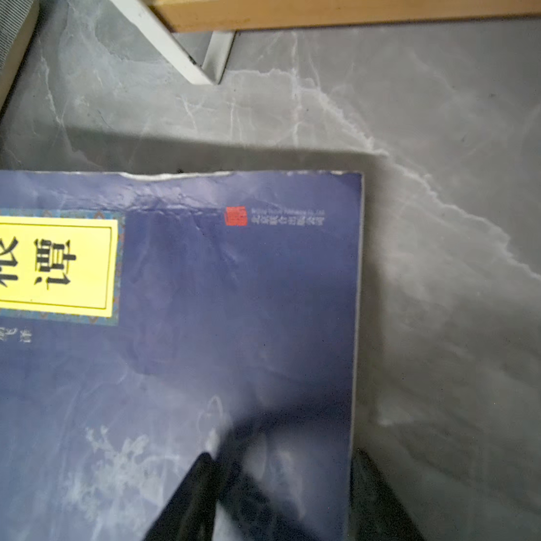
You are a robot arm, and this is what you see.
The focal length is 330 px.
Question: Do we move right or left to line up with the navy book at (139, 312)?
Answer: Relative to the end effector, the navy book at (139, 312) falls on the left.

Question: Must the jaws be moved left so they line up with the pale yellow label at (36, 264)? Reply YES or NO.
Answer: YES

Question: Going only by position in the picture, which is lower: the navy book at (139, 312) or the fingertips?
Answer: In the picture, the fingertips appear lower than the navy book at (139, 312).

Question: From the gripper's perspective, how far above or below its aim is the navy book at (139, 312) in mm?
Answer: To bring the jaws onto the navy book at (139, 312) vertically in the wrist view, the gripper should travel 31 millimetres up.

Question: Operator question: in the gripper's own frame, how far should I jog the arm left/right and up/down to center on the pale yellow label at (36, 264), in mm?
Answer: To line the gripper up with the pale yellow label at (36, 264) in its own frame, it should move 85 millimetres left and 41 millimetres up.

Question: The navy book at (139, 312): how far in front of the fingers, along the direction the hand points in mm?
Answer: Along the gripper's pointing direction, the navy book at (139, 312) lies ahead of the fingertips by 30 millimetres.

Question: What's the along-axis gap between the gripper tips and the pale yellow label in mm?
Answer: To be level with the pale yellow label, the gripper must still advance 45 millimetres.

